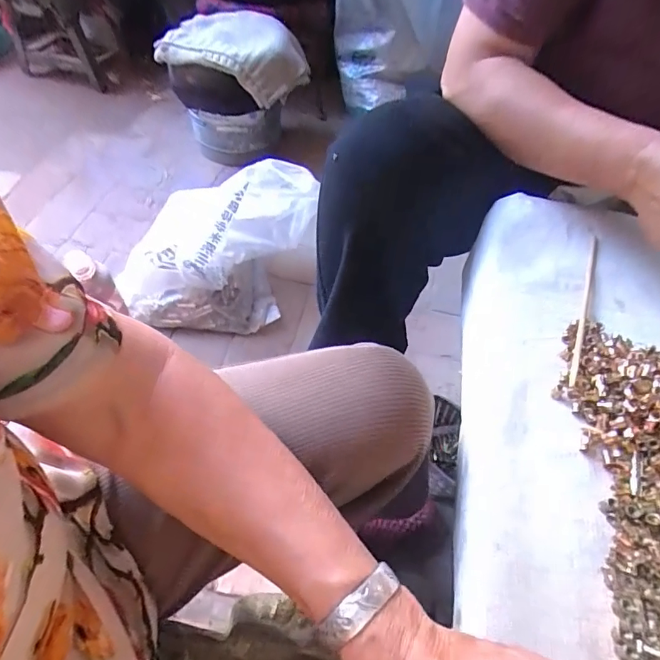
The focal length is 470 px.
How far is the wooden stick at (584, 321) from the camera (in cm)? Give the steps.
Endpoints: (596, 238), (570, 388)
True size ~ 14.4 cm
Apparent size = sqrt((596 - 570)**2 + (388 - 238)**2) = 152 px
Depth = focal length * true size / apparent size = 470 * 14.4 / 152 = 44.5 cm
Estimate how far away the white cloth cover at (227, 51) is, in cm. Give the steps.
Endpoints: (180, 22), (310, 81)
True size ~ 31.5 cm
Apparent size = sqrt((310 - 180)**2 + (81 - 22)**2) = 143 px
Depth = focal length * true size / apparent size = 470 * 31.5 / 143 = 103.5 cm
